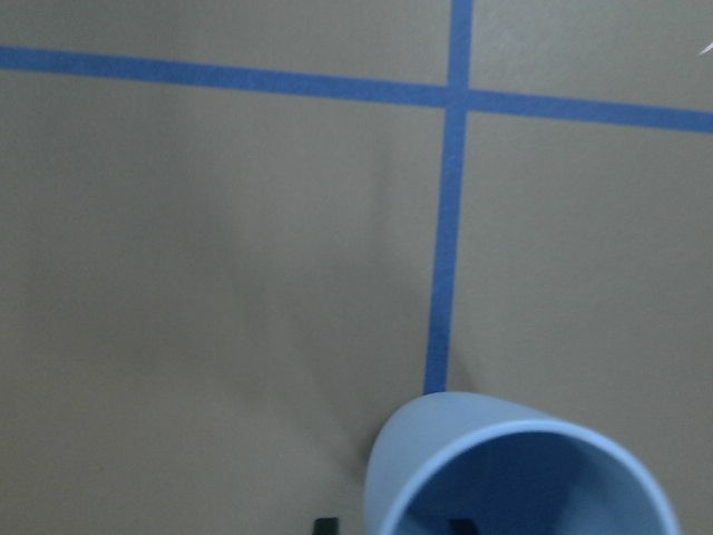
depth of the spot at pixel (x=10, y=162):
24.0 centimeters
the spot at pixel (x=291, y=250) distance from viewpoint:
24.9 centimeters
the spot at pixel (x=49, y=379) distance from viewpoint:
23.9 centimeters
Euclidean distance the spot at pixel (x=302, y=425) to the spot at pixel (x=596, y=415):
14.5 centimeters
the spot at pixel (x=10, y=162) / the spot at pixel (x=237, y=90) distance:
11.1 centimeters
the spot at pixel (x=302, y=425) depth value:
24.8 centimeters
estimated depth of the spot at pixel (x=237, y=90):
24.7 centimeters
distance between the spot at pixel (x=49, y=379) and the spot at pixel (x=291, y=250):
12.6 centimeters
